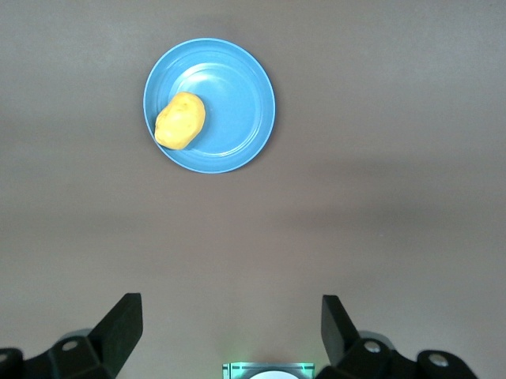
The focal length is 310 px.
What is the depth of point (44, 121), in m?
0.488
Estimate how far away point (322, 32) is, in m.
0.453
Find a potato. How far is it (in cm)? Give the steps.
Pixel: (179, 121)
Endpoints: (161, 143), (200, 98)
Span in the image = √((200 − 161)² + (143 − 98)²) = 60 px
True span ≈ 9.0 cm
Depth = focal length × true span ÷ span in the image = 310 × 9.0 ÷ 60 = 46.5 cm
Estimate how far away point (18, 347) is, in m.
0.619
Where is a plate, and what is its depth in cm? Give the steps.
Pixel: (213, 69)
Endpoints: (209, 38), (209, 173)
Span in the image = 173 − 38 = 135 px
True span ≈ 20.1 cm
Depth = focal length × true span ÷ span in the image = 310 × 20.1 ÷ 135 = 46.2 cm
